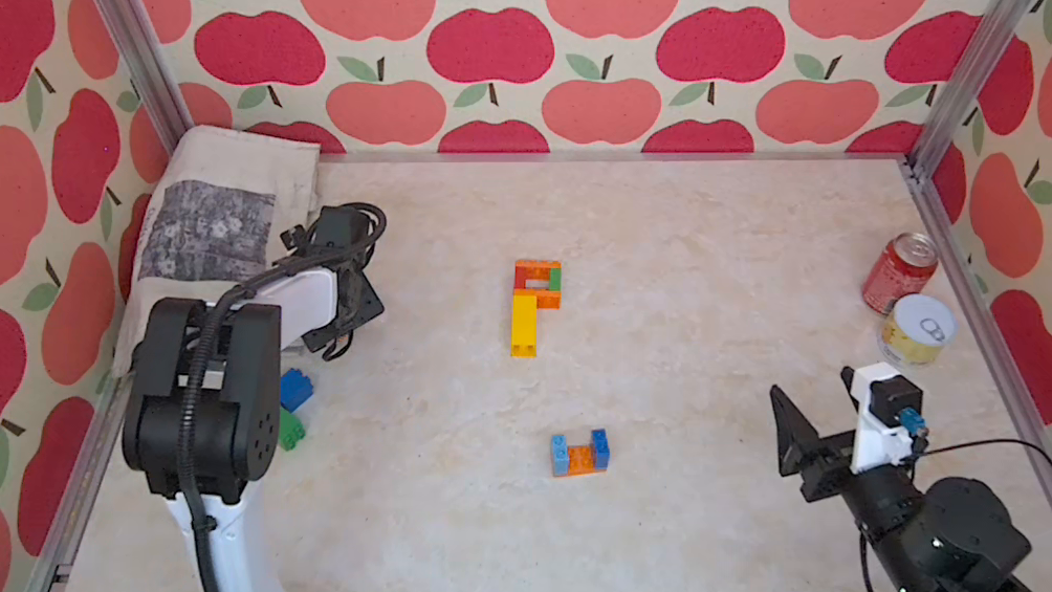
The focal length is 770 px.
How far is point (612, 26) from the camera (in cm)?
111.1
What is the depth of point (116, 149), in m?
1.082
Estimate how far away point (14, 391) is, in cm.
84.7
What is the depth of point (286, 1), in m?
1.068
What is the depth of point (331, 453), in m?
0.927
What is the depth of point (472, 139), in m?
1.269
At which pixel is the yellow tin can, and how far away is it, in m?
(915, 330), 0.962 m
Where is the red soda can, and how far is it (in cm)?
(906, 265), 96.5 cm
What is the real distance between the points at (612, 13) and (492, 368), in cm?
52.5
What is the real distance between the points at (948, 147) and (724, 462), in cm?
66.9
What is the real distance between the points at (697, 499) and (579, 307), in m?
0.294
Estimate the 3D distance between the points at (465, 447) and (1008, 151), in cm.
84.3
